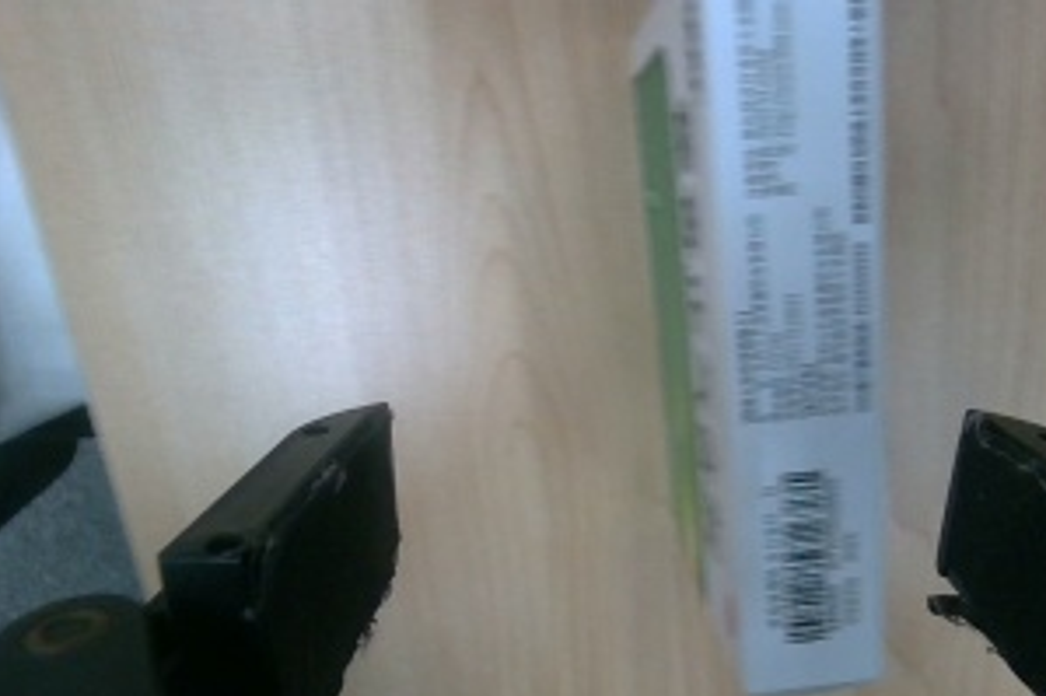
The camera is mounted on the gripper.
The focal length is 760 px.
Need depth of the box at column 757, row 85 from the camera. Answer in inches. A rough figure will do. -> 5 in.
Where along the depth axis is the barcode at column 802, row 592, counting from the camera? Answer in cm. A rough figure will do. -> 15 cm.
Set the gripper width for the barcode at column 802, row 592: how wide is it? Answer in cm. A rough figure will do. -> 1 cm.
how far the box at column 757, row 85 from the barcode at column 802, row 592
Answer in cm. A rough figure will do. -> 9 cm.
